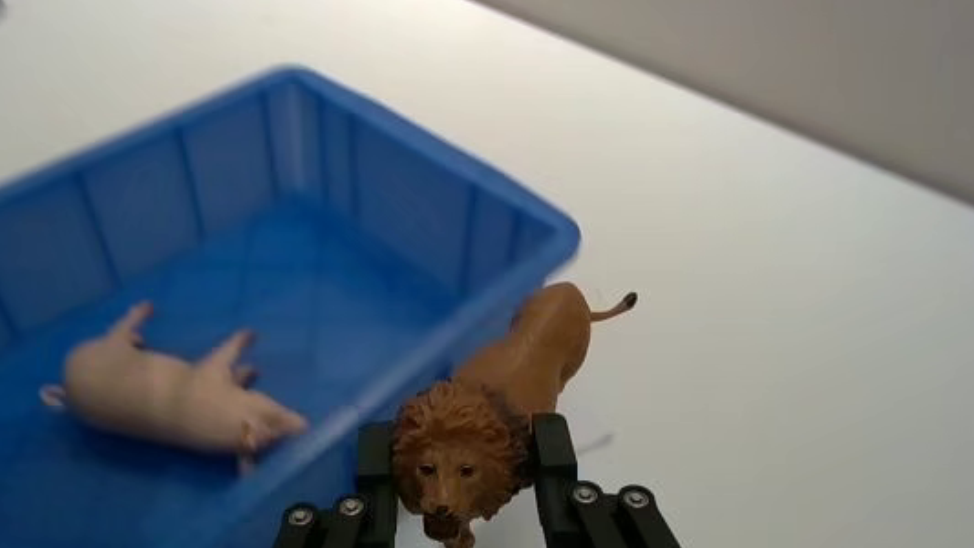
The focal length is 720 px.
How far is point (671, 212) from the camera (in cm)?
40.3
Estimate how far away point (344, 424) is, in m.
0.209
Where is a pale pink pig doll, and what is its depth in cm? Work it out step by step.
Position in the image: (123, 388)
Edge pixels: (73, 350), (303, 417)
Apparent span = √((303 - 73)² + (417 - 350)²) = 240 px
True span ≈ 9.2 cm
Distance from the camera = focal length × true span / apparent span = 720 × 9.2 / 240 = 27.6 cm
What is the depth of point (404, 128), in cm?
32.4
